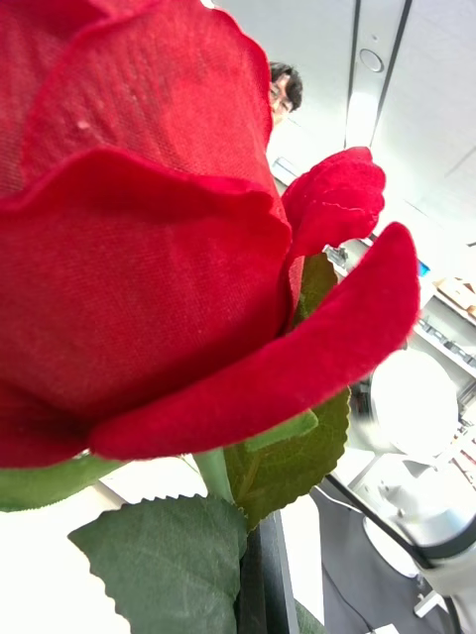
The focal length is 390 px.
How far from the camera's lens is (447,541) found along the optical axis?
0.807ft

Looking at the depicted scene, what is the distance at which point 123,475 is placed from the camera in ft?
1.915

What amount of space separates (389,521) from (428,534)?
25 mm

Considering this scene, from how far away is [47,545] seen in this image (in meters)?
0.433

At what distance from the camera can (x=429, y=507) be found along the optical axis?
10.13 inches

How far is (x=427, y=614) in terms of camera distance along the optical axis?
2265mm

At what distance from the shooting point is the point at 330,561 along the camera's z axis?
2.129 meters

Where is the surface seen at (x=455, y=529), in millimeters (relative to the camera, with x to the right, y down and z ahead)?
(140, 136, 246)

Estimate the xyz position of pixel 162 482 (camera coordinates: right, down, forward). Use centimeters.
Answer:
(-11.8, 26.8, 62.3)

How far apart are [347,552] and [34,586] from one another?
2389 millimetres

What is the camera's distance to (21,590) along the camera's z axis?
0.381 m

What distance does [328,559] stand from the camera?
2.134 meters

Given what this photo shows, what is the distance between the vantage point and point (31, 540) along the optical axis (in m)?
0.427

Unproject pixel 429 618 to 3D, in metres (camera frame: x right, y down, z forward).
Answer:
(1.126, 1.756, 2.235)
